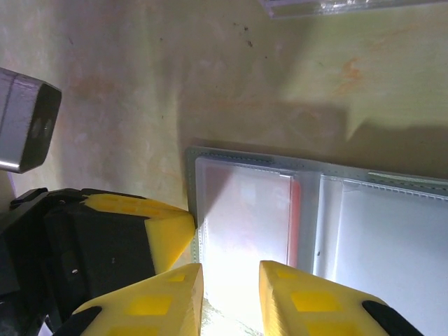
1. Estimate how much forward motion is left before the fingertips come level with the red card at (296, 210). [cm]
about 3.4 centimeters
2. Is the red card at (296, 210) left or right of the gripper, and by how much? [cm]
3.0 centimeters to the right
3. How much up or down, in tool terms, separates the jaws' aim from the red card at (296, 210)? [cm]
0.4 centimeters up
